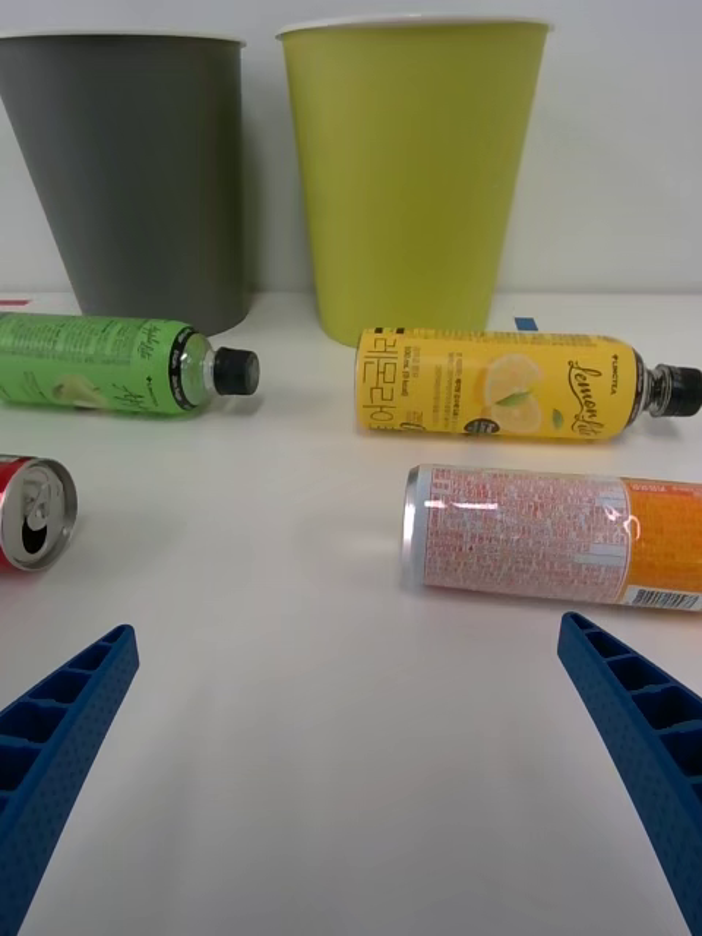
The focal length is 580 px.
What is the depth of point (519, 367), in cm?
33.2
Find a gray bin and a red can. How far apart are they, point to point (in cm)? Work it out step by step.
Gray bin: pixel (141, 161), depth ≈ 43.2 cm
Red can: pixel (31, 512), depth ≈ 26.1 cm
Gap in the image plane ≈ 25.4 cm
Depth gap = 43.2 - 26.1 = 17.1 cm
Straight-line distance = sqrt(gap in the image plane^2 + depth gap^2) = sqrt(25.4^2 + 17.1^2) = 30.6 cm
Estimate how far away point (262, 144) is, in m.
0.568
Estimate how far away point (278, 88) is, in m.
0.540
